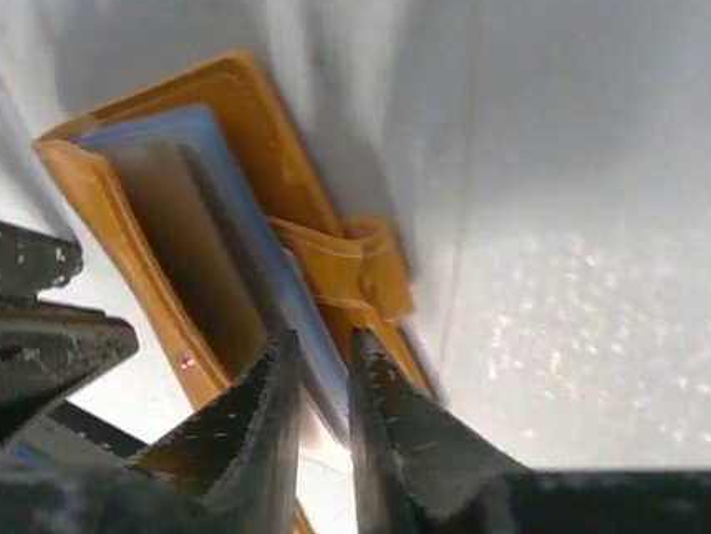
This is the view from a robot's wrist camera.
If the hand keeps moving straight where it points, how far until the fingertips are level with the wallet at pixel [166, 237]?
2 cm

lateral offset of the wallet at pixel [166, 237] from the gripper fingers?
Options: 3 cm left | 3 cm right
3 cm left

